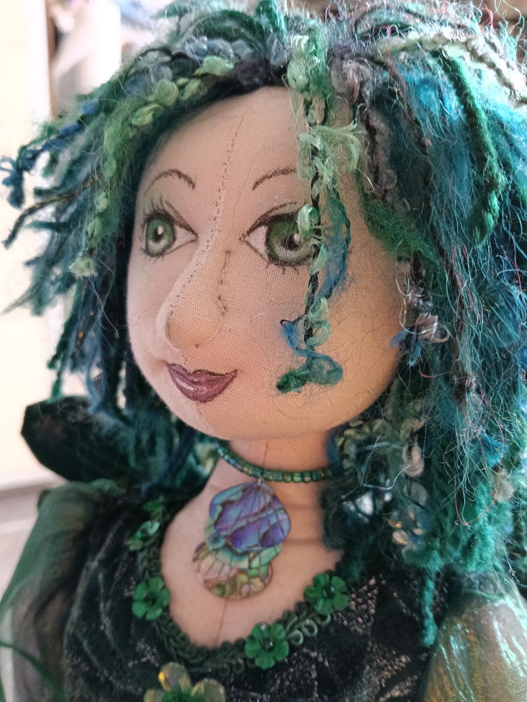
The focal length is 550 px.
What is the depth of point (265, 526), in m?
0.160
